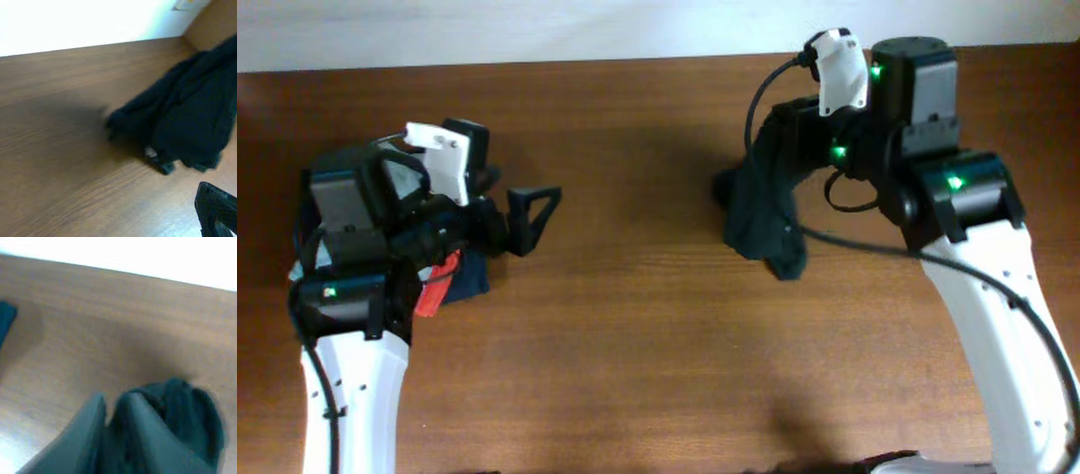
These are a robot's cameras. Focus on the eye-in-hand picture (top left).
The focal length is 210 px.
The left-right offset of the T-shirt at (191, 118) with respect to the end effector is 16.2cm right.
